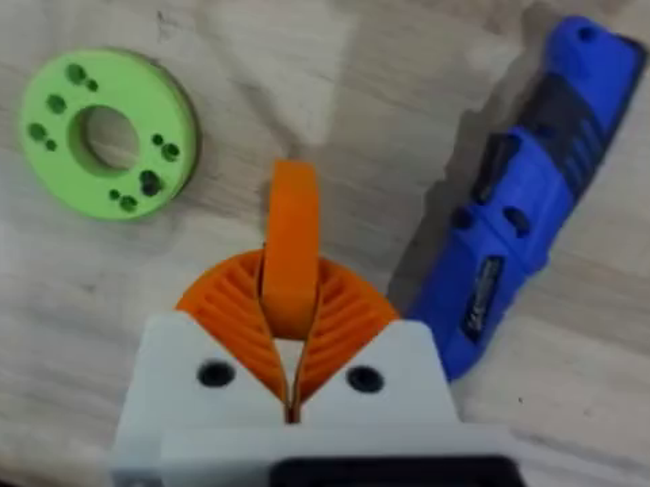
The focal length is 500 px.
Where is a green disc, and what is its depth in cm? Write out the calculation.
Location: (90, 80)
Opposite edges: (20, 134), (195, 134)
Apparent span = 195 - 20 = 175 px
Real span ≈ 9.0 cm
Depth = focal length · real span / apparent span = 500 · 9.0 / 175 = 25.7 cm
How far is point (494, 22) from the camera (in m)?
0.238
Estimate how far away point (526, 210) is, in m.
0.235
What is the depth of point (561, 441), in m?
0.347
